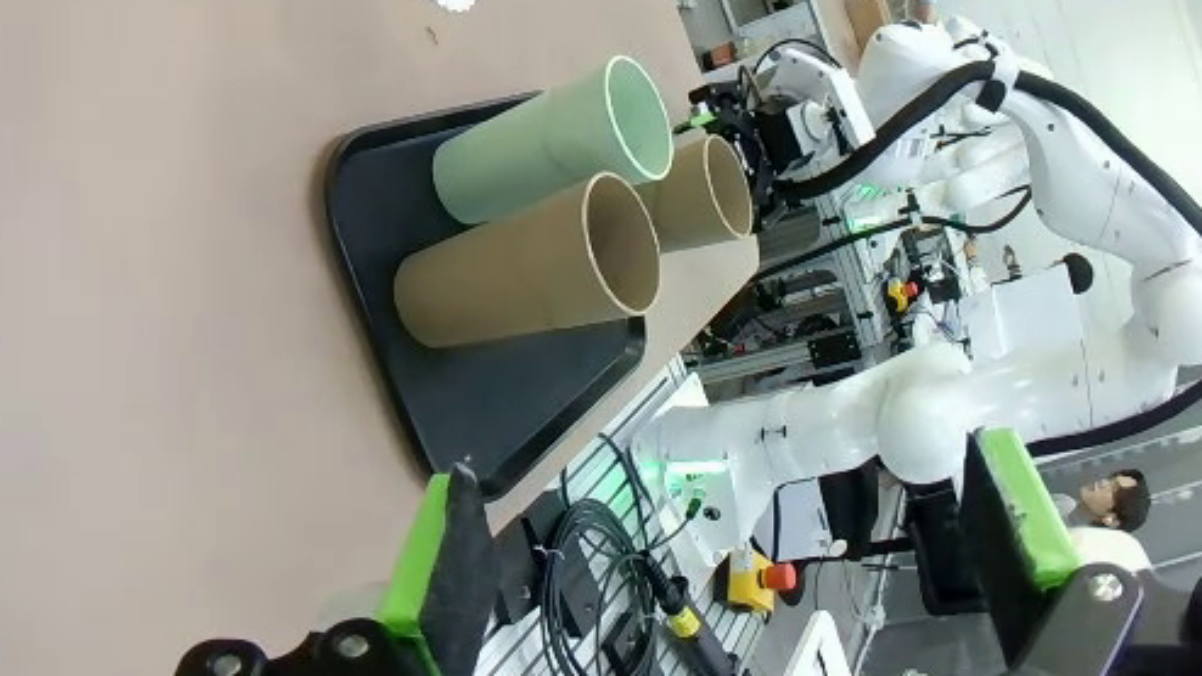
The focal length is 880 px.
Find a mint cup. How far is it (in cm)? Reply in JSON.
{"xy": [602, 125], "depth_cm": 55.5}
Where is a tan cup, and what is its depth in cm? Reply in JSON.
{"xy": [570, 261], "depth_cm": 48.7}
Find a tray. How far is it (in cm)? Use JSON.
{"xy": [487, 407], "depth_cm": 61.2}
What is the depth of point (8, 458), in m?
0.299
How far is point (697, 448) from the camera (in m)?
1.084
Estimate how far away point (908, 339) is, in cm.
266.1
